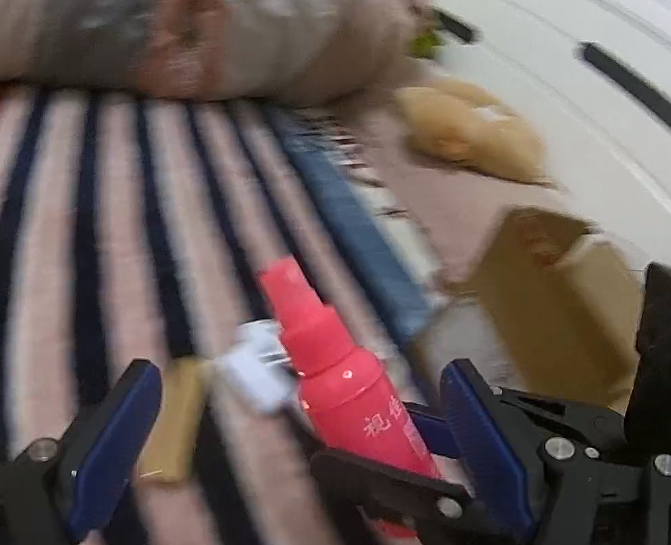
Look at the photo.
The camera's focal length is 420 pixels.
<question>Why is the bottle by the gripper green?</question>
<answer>It's actually pinkish red, not green.</answer>
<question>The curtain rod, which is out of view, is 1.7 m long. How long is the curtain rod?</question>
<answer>1.7 m</answer>
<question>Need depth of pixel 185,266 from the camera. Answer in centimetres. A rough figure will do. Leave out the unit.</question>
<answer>33</answer>
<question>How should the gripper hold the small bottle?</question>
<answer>Grip it gently around its body and avoid pressing on the top.</answer>
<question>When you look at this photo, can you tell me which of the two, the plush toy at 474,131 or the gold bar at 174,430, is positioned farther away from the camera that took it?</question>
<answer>plush toy</answer>
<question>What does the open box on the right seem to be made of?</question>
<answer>It seems to be made of brown cardboard.</answer>
